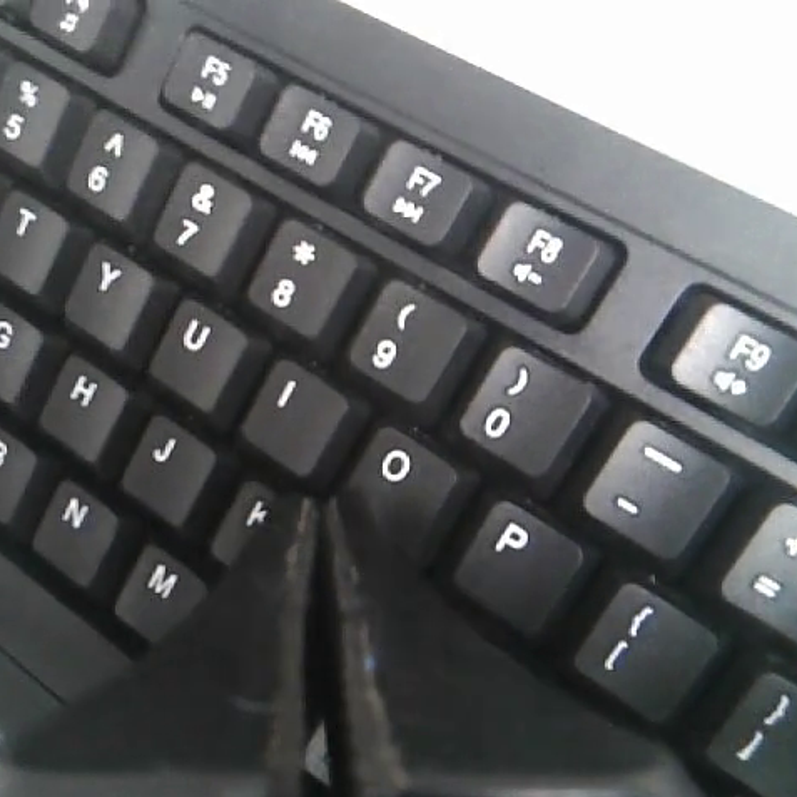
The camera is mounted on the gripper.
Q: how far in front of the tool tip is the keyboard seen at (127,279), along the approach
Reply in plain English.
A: 0.033 m from the fingertips.
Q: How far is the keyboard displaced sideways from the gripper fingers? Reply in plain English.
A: That's 0.031 m left.
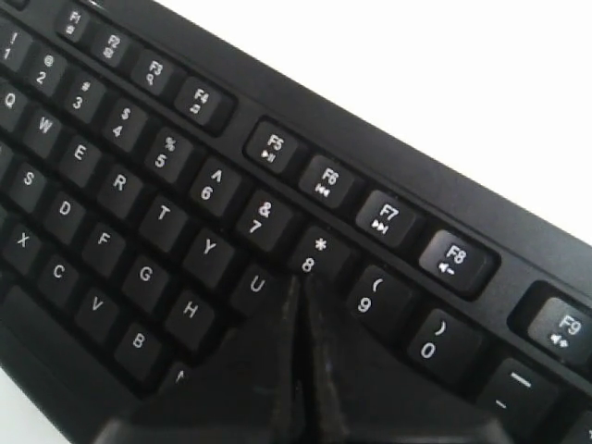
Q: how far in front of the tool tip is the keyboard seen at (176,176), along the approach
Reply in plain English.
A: 0.036 m from the fingertips.
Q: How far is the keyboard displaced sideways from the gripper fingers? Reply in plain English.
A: That's 0.038 m left.
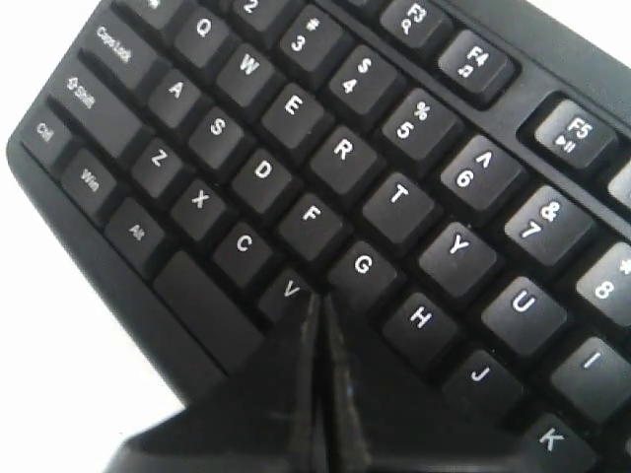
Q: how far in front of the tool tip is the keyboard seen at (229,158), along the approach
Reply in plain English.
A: 0.036 m from the fingertips.
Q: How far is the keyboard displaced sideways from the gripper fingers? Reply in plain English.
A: That's 0.026 m left.
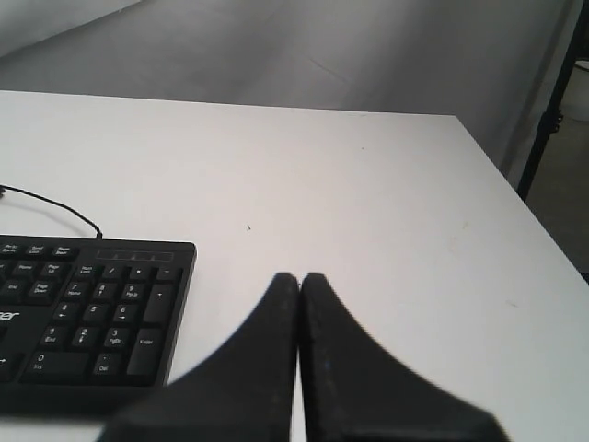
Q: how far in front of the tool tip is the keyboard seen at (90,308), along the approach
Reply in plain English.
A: 0.163 m from the fingertips.
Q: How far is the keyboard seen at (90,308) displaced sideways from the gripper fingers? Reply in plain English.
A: That's 0.136 m left.
